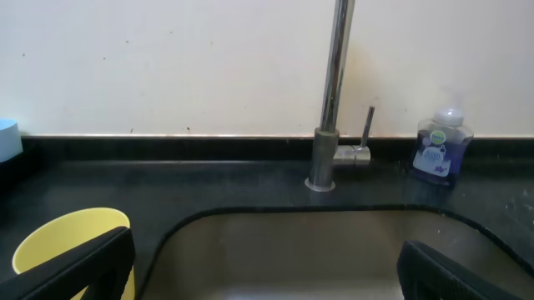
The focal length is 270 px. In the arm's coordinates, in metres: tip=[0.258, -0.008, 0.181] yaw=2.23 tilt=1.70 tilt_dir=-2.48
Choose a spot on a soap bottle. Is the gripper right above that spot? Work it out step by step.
Soap bottle: at (443, 150)
Where the gripper would land: below the picture
Offset right in the picture ≈ 0.231 m
Offset up in the picture ≈ 0.287 m
Picture right, in the arm's axes = (cos(yaw), sin(yaw)) = (cos(2.23), sin(2.23)) = (-0.612, 0.790)
Picture up, in the arm's axes = (-sin(yaw), cos(yaw)) = (-0.790, -0.612)
Move = offset right * picture right + offset up * picture up = 0.231 * (-0.612, 0.790) + 0.287 * (-0.790, -0.612) = (-0.368, 0.007) m
New position = tip + move = (0.258, -0.008) + (-0.368, 0.007) = (-0.110, -0.001) m
Distance to move = sqrt((-0.368)^2 + 0.007^2) = 0.368 m
Lined up (within 0.02 m)? 0.368 >= 0.02, so no
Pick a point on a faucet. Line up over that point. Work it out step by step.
Faucet: at (335, 99)
Where the gripper would land: below the picture
Offset right in the picture ≈ 0.066 m
Offset up in the picture ≈ 0.261 m
Picture right, in the arm's axes = (cos(yaw), sin(yaw)) = (cos(2.23), sin(2.23)) = (-0.612, 0.790)
Picture up, in the arm's axes = (-sin(yaw), cos(yaw)) = (-0.790, -0.612)
Move = offset right * picture right + offset up * picture up = 0.066 * (-0.612, 0.790) + 0.261 * (-0.790, -0.612) = (-0.247, -0.108) m
New position = tip + move = (0.258, -0.008) + (-0.247, -0.108) = (0.011, -0.116) m
Distance to move = sqrt((-0.247)^2 + (-0.108)^2) = 0.270 m
Lined up to begin with (within 0.02 m)? 0.270 >= 0.02, so no
